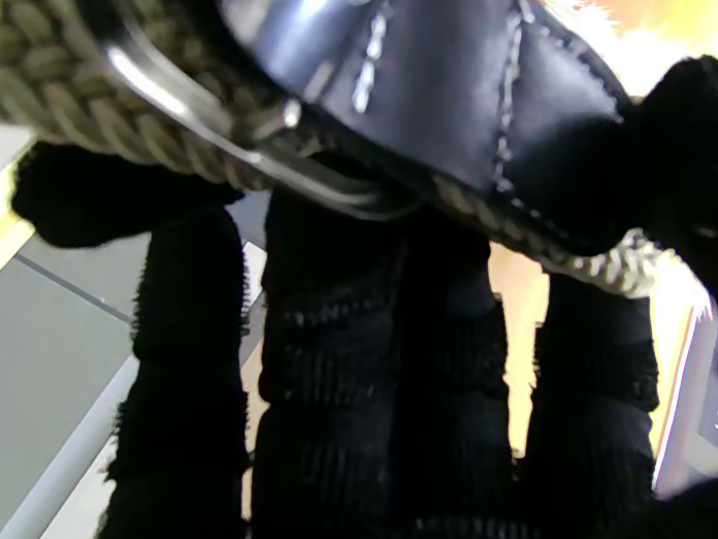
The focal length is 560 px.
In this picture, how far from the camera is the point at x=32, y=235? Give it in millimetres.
358 mm.
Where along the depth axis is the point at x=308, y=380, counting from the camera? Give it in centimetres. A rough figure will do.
9 cm.
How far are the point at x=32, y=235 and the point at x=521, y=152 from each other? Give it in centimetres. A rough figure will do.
36 cm.
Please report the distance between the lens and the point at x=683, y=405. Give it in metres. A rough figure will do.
0.50 m.
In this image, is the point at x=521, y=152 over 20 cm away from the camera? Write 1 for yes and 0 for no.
0
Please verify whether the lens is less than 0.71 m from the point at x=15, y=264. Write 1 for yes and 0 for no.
1
